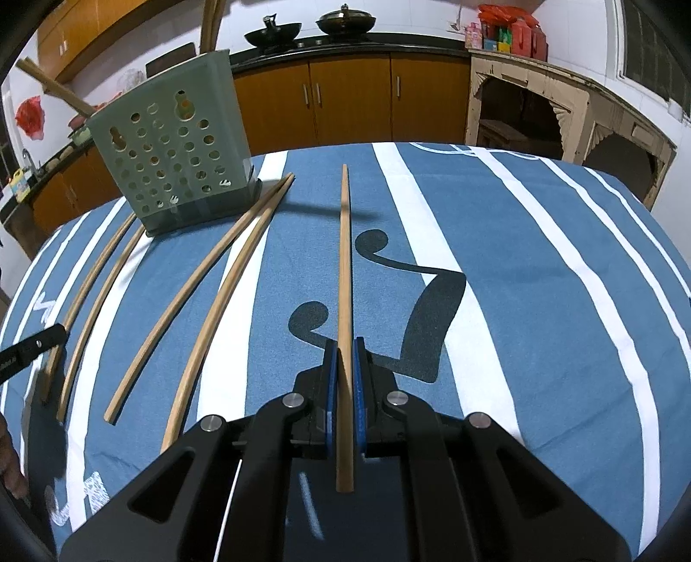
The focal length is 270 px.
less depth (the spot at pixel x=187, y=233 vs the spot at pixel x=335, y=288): spot at pixel x=335, y=288
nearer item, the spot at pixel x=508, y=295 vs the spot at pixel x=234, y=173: spot at pixel x=508, y=295
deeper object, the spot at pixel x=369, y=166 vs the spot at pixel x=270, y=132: spot at pixel x=270, y=132
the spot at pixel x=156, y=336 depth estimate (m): 0.14
